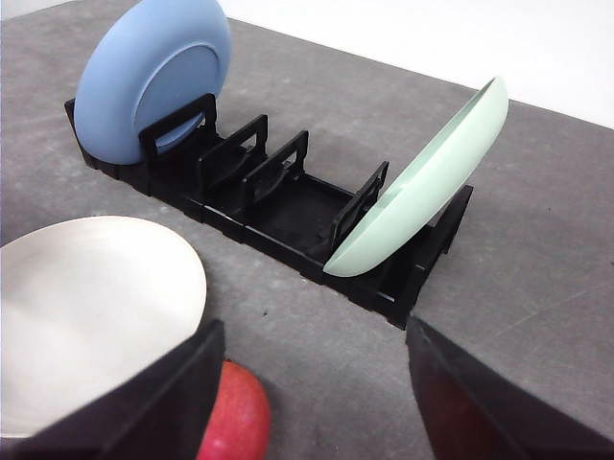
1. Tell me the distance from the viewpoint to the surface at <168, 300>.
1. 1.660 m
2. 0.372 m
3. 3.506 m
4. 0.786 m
2
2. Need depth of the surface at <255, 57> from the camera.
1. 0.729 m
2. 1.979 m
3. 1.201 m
1
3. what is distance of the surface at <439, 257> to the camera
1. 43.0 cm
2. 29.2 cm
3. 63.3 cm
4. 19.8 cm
1
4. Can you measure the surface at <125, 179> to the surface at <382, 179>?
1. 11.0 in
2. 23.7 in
1
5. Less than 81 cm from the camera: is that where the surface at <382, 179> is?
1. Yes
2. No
1
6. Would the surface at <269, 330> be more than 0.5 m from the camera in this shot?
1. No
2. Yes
1
